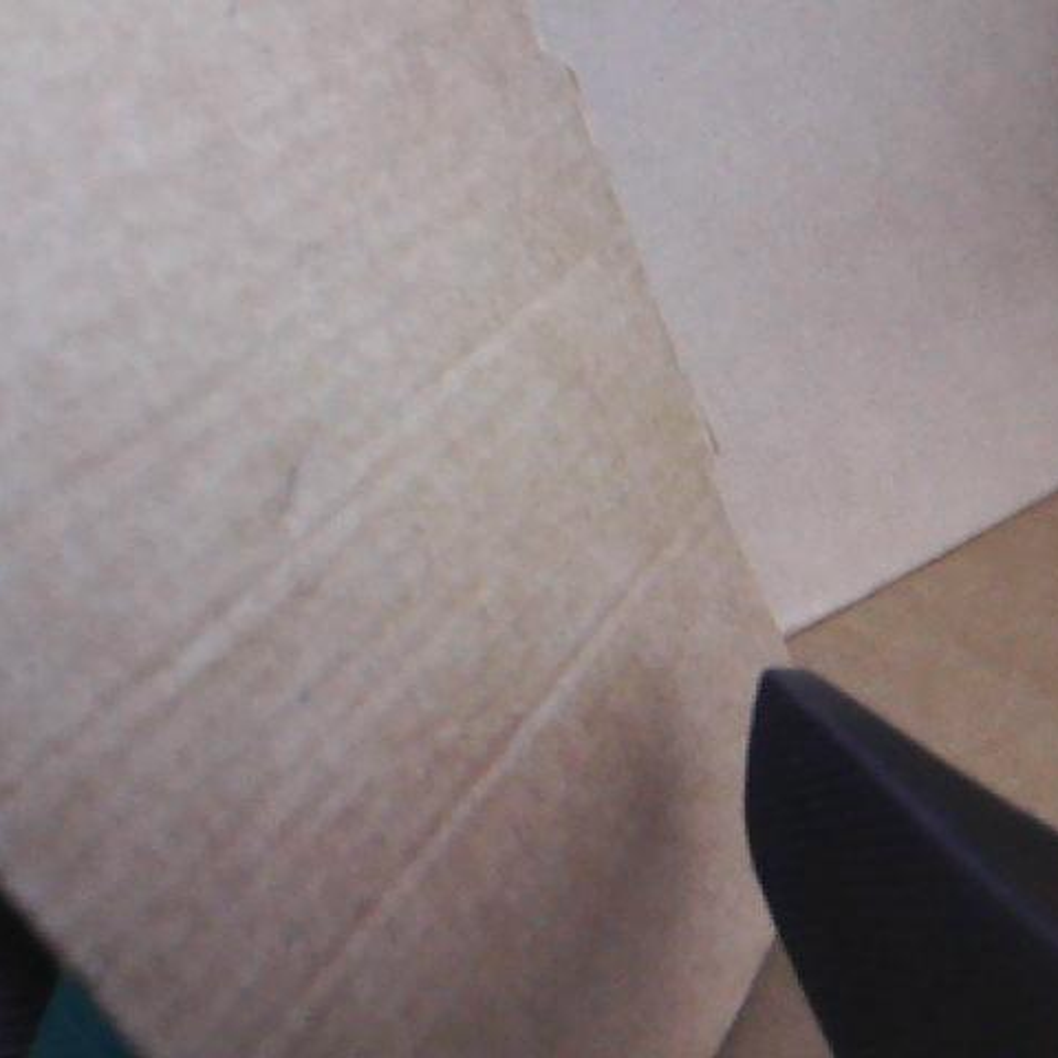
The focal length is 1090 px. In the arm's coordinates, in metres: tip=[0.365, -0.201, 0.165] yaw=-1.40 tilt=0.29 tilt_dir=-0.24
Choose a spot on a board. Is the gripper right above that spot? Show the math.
Board: pixel (287, 508)
Spot straight below the gripper: (422, 761)
Offset right in the image ≈ -0.014 m
Offset up in the image ≈ 0.031 m
Image right, in the arm's axes = (cos(yaw), sin(yaw)) = (cos(-1.40), sin(-1.40)) = (0.170, -0.985)
Image up, in the arm's axes = (-sin(yaw), cos(yaw)) = (0.985, 0.170)
Move = offset right · image right + offset up · image up = -0.014 · (0.170, -0.985) + 0.031 · (0.985, 0.170) = (0.028, 0.019) m
New position = tip + move = (0.365, -0.201) + (0.028, 0.019) = (0.393, -0.182) m
Distance to move = √(0.028² + 0.019²) = 0.034 m
Lined up (within 0.02 m)? 0.034 ≥ 0.02, so no
